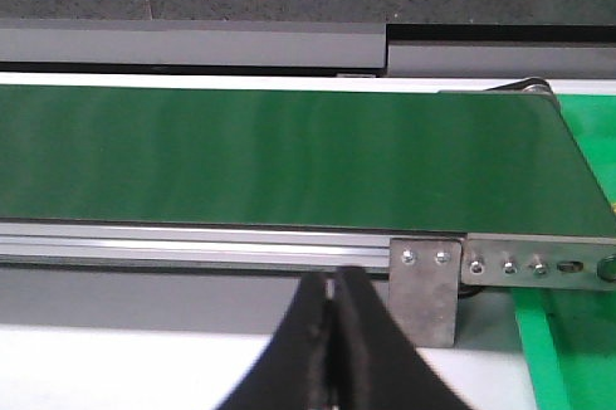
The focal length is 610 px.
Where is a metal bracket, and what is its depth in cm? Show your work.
Pixel: (425, 265)
Edges: (388, 291), (456, 293)
Size in the image = sqrt((456 - 388)^2 + (293 - 291)^2) = 68 px
True size: about 3.3 cm
Distance from the camera = focal length * true size / size in the image = 610 * 3.3 / 68 = 29.6 cm
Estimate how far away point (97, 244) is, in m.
0.311
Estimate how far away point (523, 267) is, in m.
0.287
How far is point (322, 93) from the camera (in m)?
0.419
